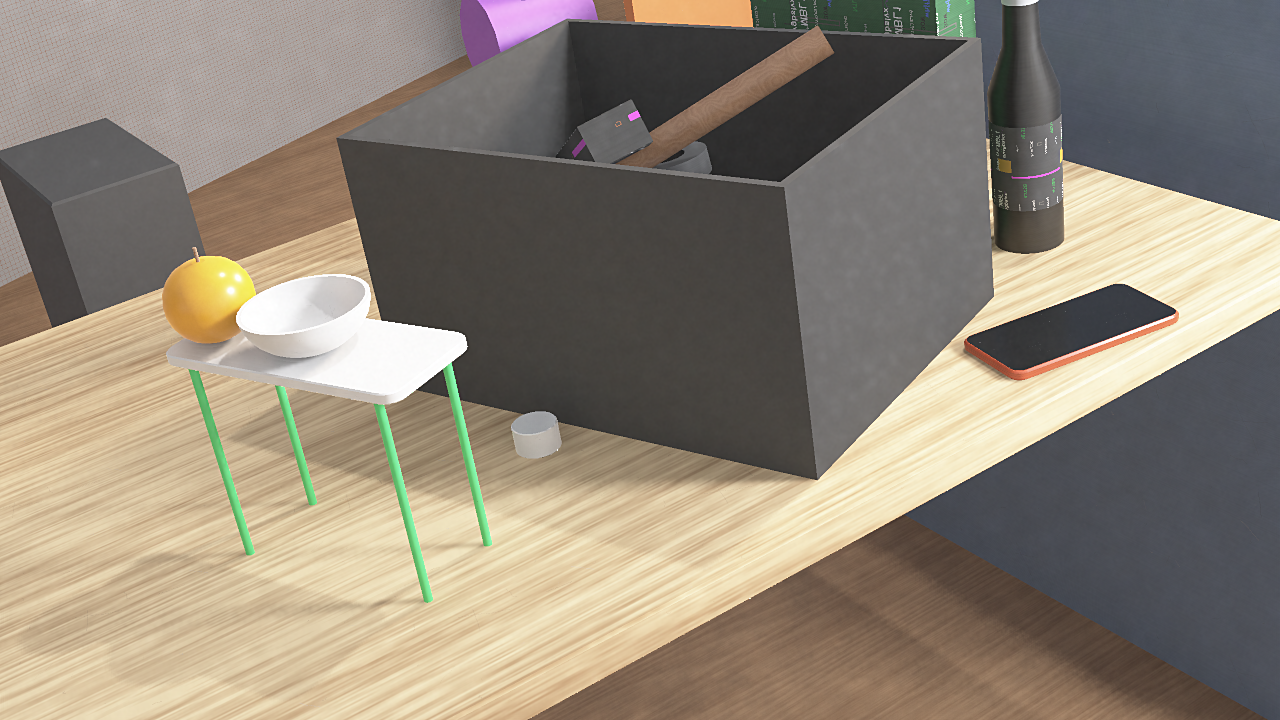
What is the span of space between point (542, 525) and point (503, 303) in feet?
0.625

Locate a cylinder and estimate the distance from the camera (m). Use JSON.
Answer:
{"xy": [536, 434], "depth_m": 1.194}

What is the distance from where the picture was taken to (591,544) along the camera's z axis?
109.1 cm

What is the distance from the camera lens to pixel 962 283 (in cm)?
127.1

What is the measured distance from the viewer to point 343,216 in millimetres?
3554

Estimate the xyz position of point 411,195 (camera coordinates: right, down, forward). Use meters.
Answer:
(-0.174, -0.125, 1.224)

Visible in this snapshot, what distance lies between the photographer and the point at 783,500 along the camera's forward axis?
1.104 metres

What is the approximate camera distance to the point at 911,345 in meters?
1.211

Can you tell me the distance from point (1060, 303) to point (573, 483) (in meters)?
0.422

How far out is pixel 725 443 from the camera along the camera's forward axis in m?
1.155

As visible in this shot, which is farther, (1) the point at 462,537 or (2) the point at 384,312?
(2) the point at 384,312

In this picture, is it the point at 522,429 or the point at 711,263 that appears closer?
the point at 711,263

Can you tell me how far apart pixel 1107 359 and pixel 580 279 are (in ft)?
1.315

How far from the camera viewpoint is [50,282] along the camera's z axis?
2.602 meters

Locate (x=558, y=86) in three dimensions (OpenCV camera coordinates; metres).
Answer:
(-0.073, -0.245, 1.445)

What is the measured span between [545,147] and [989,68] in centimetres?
56.7

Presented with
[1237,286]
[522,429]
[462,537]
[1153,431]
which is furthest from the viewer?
[1153,431]

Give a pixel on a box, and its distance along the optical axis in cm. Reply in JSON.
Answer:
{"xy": [608, 137], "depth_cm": 123.5}

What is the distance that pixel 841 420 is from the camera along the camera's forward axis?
1.136 metres
